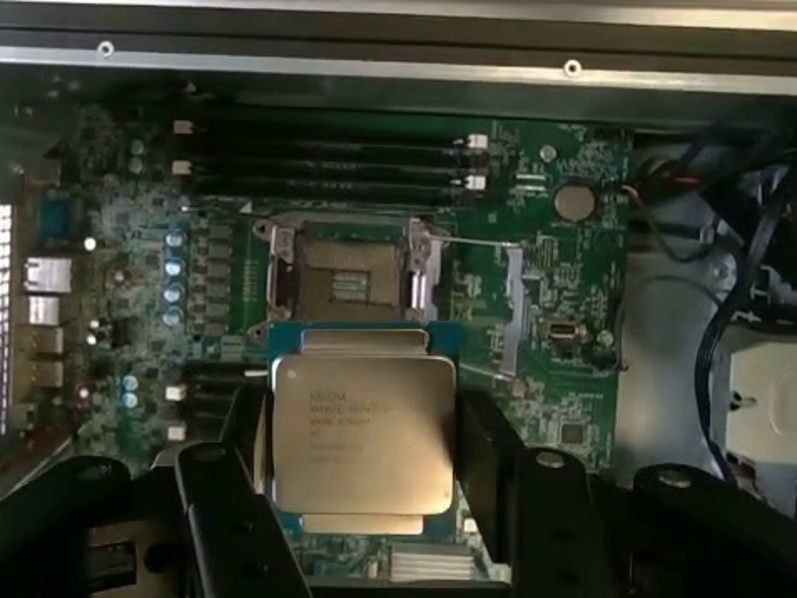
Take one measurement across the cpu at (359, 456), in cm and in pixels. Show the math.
True size ~ 4.2 cm
Edges: (359, 533), (361, 327)
Size in pixels = sqrt((361 - 359)**2 + (533 - 327)**2) = 206 px
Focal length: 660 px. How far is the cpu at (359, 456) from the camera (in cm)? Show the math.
Distance from the camera = focal length * true size / size in pixels = 660 * 4.2 / 206 = 13.5 cm
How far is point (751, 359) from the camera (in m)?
0.262
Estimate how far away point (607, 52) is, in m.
0.192
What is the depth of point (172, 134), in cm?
34.6
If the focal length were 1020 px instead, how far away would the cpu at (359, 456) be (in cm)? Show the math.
Distance from the camera = focal length * true size / size in pixels = 1020 * 4.2 / 206 = 20.8 cm
